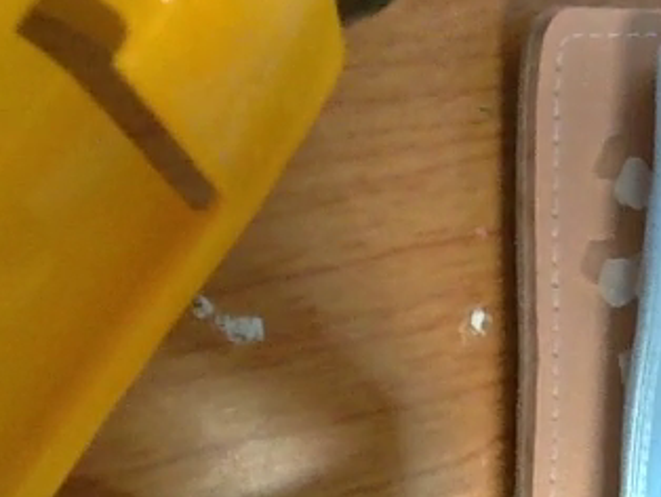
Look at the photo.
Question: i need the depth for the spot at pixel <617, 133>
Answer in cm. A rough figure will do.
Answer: about 11 cm

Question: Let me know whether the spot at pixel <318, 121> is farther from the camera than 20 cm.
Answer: nope

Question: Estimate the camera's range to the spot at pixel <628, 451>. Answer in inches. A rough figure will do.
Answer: about 4 in

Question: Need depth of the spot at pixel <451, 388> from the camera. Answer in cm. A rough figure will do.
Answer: about 11 cm

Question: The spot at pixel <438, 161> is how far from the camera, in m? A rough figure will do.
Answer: about 0.10 m

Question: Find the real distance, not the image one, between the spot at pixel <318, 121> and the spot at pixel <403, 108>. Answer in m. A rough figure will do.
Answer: about 0.01 m

